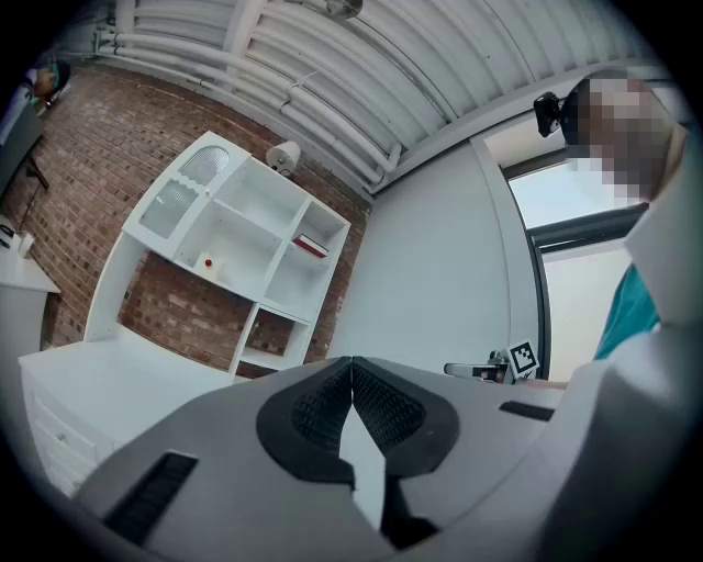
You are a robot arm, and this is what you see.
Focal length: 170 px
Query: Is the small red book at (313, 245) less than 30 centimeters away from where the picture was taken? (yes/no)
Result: no
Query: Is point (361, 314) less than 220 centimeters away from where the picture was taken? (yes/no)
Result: yes
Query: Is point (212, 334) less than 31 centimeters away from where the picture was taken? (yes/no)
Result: no
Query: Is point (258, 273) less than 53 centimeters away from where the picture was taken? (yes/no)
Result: no
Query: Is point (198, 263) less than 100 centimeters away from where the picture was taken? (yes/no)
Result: yes
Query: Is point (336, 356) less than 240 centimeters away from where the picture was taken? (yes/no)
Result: yes
